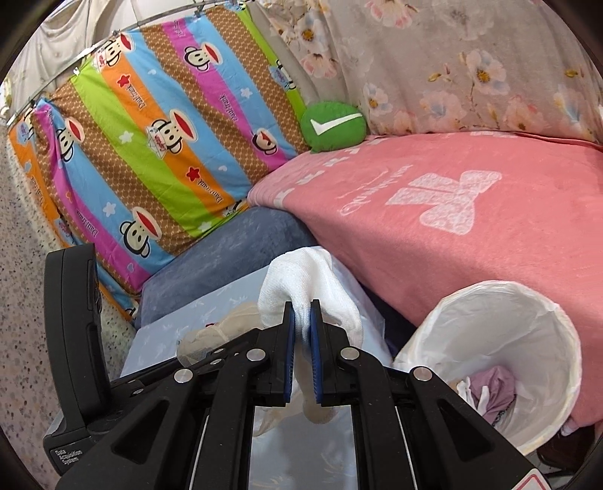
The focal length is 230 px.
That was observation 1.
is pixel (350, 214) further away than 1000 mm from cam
No.
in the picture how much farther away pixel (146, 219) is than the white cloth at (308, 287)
734 mm.
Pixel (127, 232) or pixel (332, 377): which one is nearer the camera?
Pixel (332, 377).
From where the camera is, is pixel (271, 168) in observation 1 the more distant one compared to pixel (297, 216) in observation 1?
Yes.
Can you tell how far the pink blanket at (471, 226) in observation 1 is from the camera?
320 mm.
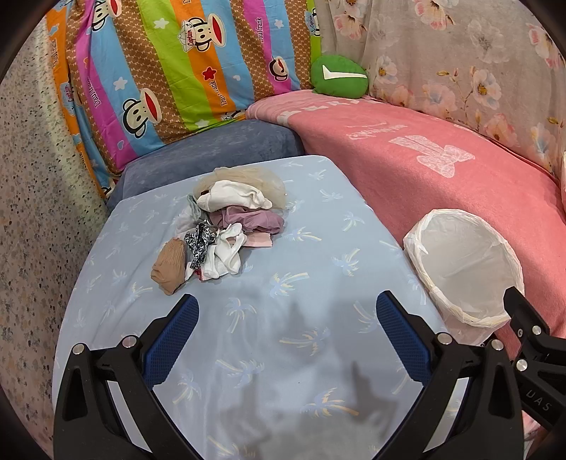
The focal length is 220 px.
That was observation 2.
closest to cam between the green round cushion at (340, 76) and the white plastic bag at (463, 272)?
The white plastic bag.
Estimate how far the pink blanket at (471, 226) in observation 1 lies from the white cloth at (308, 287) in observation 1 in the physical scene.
347 mm.
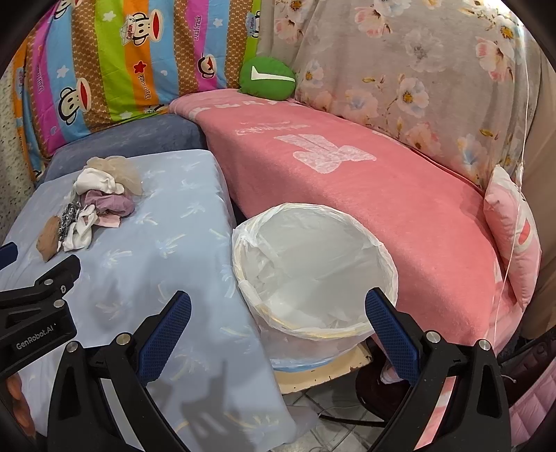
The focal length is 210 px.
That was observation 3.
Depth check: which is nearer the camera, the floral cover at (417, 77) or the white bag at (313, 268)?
The white bag.
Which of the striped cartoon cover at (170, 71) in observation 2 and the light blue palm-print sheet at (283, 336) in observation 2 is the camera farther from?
The striped cartoon cover.
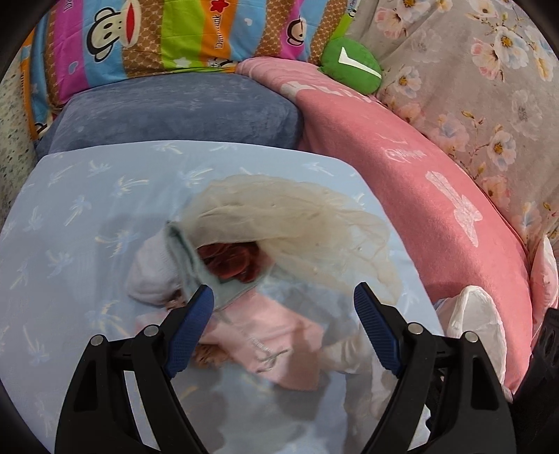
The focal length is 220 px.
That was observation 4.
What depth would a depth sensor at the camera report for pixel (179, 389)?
120 mm.
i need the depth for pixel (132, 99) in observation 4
375 mm.
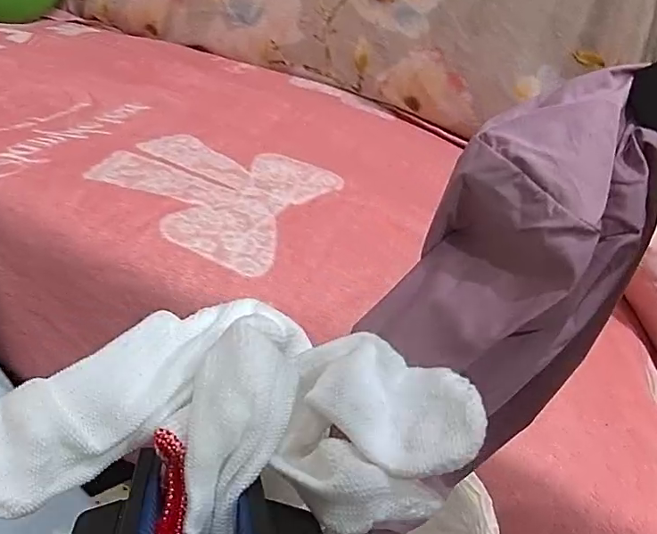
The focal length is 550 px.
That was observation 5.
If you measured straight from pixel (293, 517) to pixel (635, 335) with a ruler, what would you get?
696 mm.
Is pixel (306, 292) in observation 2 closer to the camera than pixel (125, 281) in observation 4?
No.
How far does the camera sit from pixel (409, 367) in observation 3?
60 mm.
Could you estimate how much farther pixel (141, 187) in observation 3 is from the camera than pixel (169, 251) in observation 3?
63 mm.
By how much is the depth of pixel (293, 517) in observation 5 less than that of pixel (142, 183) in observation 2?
519 mm.
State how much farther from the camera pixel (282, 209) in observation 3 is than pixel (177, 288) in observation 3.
122 mm.
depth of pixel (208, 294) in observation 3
253 mm.
